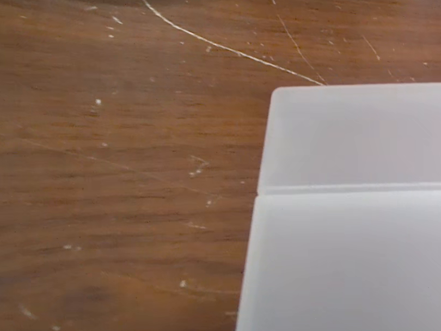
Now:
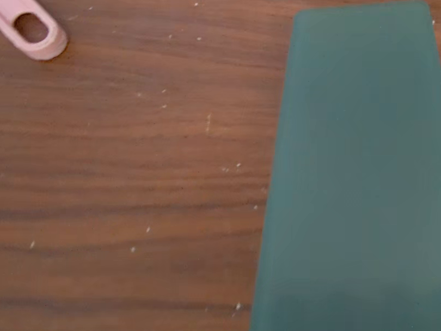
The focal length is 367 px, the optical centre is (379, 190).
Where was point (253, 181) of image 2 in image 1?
out of view
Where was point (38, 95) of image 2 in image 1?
out of view
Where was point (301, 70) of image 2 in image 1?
out of view
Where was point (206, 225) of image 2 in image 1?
out of view
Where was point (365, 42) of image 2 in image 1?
out of view
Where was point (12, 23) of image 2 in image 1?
out of view
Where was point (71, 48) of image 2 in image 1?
out of view
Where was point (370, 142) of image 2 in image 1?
out of view
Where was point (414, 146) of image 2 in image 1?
out of view
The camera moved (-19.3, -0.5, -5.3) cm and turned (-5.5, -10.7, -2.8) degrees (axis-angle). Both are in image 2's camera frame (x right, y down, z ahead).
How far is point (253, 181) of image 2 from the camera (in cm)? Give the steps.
In image 1: out of view, so can't triangulate
Depth ≈ 18.2 cm
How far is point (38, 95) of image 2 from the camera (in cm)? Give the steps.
In image 1: out of view, so can't triangulate
Depth ≈ 18.3 cm
